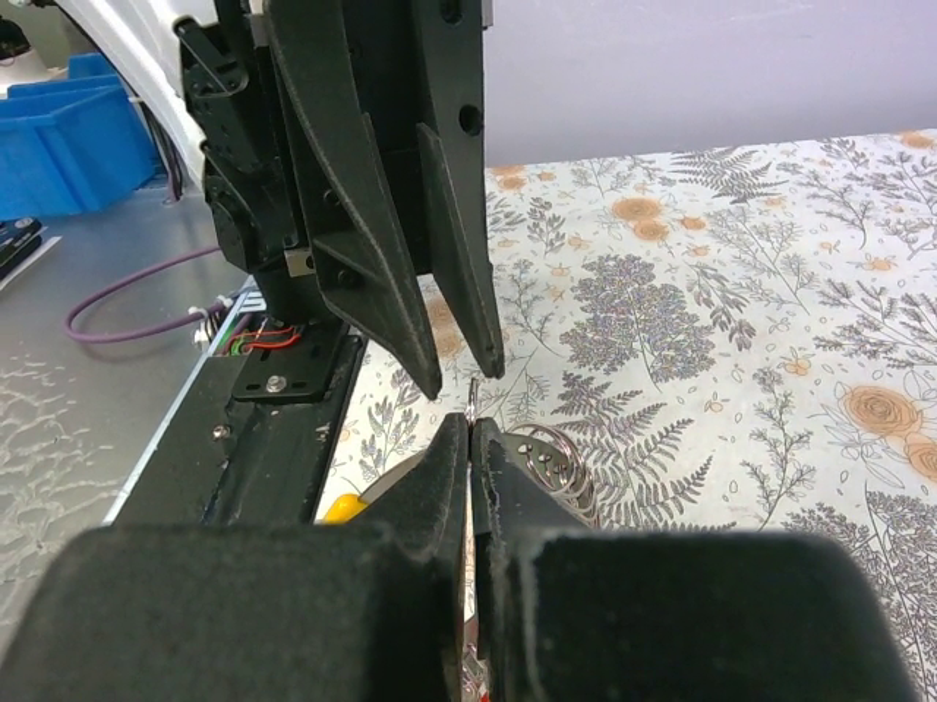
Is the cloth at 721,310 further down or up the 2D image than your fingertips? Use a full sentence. In the 2D image, the cloth at 721,310 appears further up.
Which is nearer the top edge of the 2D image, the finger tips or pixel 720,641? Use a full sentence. The finger tips are closer to the top edge than pixel 720,641.
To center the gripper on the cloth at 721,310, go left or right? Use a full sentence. With respect to the fingers, the cloth at 721,310 is located on the right.
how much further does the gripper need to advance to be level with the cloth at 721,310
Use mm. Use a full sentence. The forward distance from the fingertips along the gripper's axis to the cloth at 721,310 is 214 mm.
